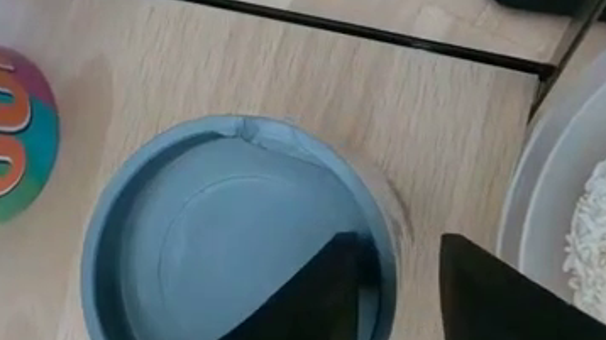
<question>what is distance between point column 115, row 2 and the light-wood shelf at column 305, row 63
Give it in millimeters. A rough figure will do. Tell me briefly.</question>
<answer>Close to 68 mm.</answer>
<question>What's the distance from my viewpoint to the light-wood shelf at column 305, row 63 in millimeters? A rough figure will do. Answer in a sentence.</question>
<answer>The camera is 164 mm from the light-wood shelf at column 305, row 63.</answer>
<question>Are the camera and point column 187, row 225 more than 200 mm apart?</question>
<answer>No</answer>
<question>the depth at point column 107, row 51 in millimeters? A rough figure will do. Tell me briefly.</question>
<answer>Estimated at 183 mm.</answer>
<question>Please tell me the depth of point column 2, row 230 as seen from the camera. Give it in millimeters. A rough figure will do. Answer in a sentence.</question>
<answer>It's about 192 mm away.</answer>
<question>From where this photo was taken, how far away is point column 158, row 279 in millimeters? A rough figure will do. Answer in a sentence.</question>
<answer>Its depth is about 124 mm.</answer>
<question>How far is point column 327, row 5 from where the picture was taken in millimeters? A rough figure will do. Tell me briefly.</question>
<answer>206 mm or so.</answer>
